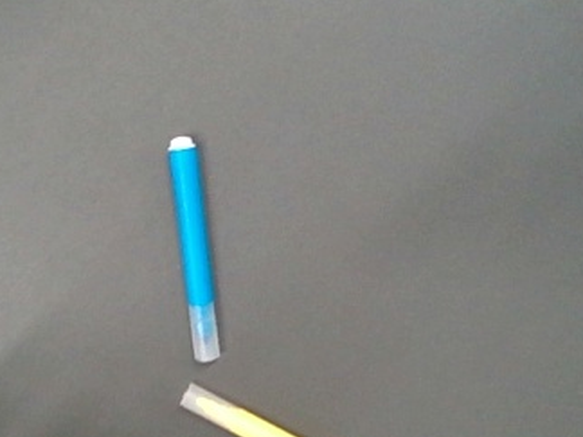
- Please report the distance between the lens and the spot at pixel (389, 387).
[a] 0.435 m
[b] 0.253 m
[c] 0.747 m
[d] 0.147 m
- [a]
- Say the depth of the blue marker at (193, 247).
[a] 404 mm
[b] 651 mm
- [a]
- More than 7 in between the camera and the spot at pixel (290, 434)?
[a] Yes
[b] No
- [a]
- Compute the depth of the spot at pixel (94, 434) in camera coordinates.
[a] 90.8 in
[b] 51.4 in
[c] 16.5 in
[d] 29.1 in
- [c]
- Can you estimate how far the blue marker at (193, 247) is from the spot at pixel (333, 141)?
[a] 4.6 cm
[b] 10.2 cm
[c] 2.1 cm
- [b]
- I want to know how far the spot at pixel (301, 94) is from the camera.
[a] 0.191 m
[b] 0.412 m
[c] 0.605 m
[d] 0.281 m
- [b]
